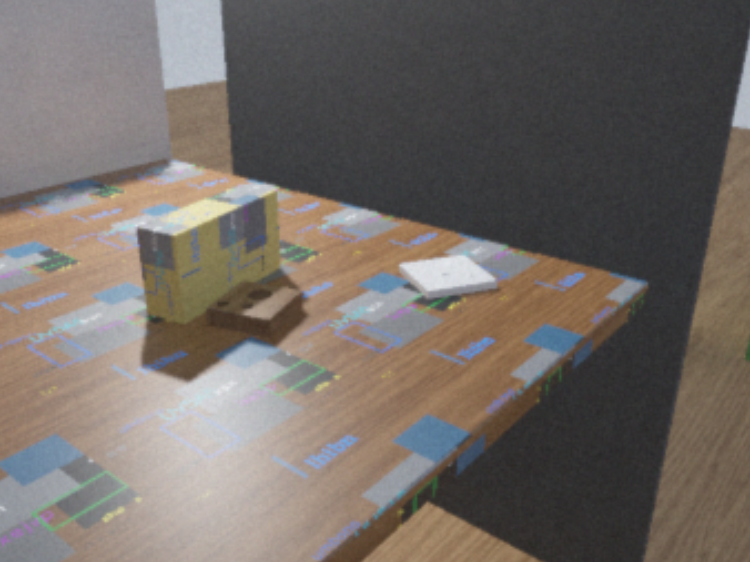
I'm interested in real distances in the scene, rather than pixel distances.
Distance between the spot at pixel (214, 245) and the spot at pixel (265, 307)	3.4in
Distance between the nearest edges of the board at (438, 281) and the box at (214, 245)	5.5in
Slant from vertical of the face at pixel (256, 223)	0 deg
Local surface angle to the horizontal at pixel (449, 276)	1 deg
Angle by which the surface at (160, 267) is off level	90 deg
